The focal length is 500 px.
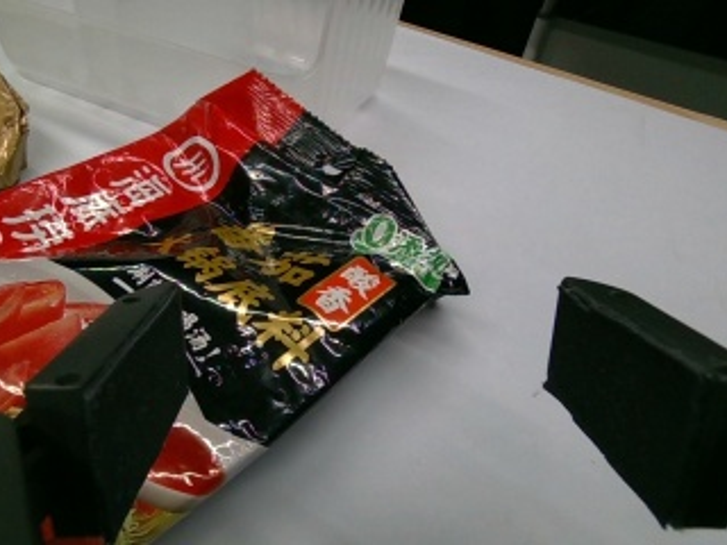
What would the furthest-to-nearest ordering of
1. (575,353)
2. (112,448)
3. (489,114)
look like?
(489,114), (575,353), (112,448)

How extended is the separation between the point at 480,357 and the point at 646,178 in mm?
197

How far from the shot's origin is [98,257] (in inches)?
5.88

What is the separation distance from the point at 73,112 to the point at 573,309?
29.2 centimetres

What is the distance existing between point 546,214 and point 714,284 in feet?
0.269

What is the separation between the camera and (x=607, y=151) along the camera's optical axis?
33.1 centimetres

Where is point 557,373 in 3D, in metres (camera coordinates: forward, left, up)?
(0.095, -0.036, -0.019)

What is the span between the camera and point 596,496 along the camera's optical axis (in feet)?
0.521

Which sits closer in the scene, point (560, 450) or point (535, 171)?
point (560, 450)

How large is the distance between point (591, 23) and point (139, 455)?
194.4 centimetres

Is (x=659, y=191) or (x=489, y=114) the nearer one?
(x=659, y=191)

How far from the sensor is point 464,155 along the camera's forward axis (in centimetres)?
30.0

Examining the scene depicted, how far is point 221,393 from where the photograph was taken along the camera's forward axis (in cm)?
12.9

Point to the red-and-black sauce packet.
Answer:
(189, 282)

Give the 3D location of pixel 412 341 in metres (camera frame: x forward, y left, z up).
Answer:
(0.191, -0.018, -0.027)

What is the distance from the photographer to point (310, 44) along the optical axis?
0.227 m

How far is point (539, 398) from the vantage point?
0.598ft

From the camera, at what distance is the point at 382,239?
0.181m
